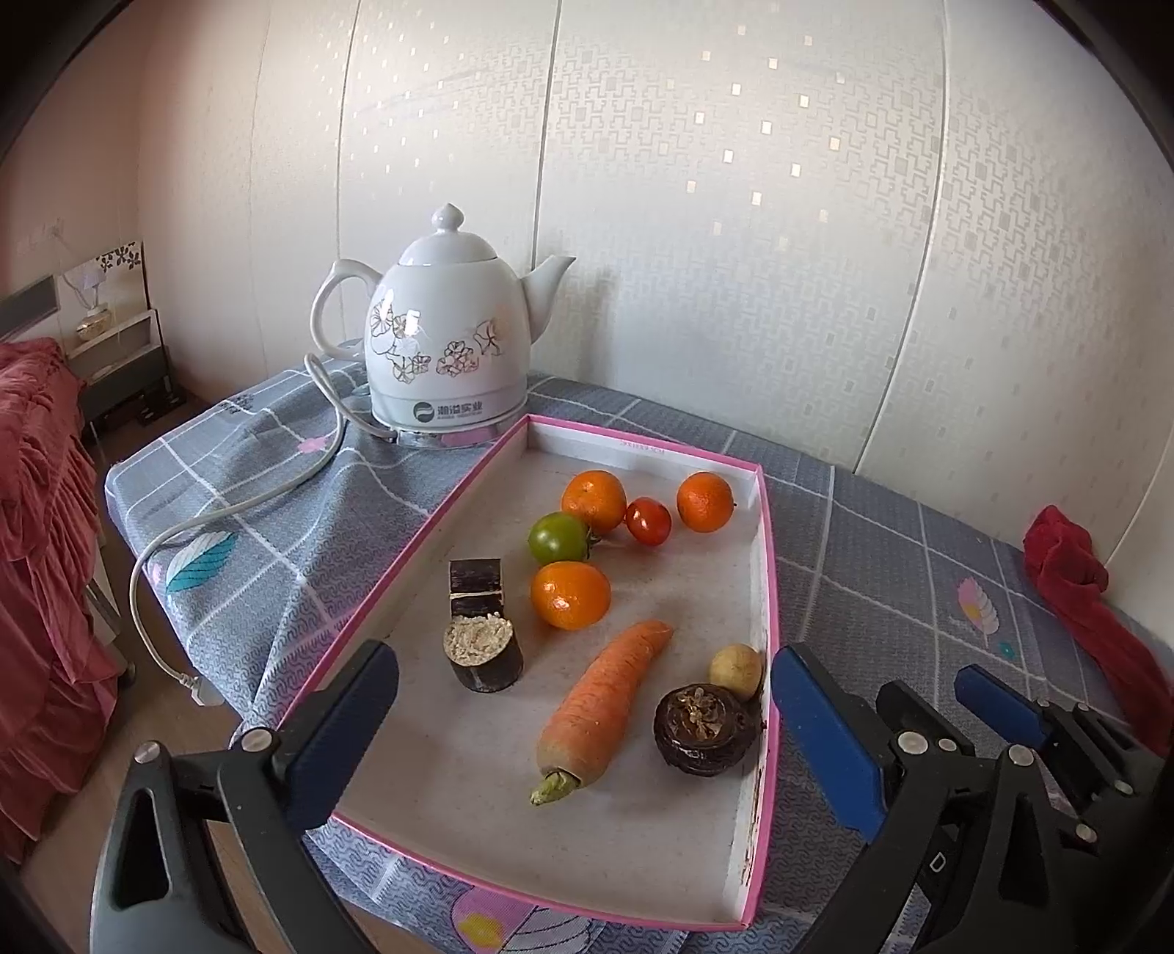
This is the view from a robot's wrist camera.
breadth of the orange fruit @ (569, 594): 3.9 centimeters
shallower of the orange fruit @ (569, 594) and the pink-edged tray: the pink-edged tray
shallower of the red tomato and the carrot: the carrot
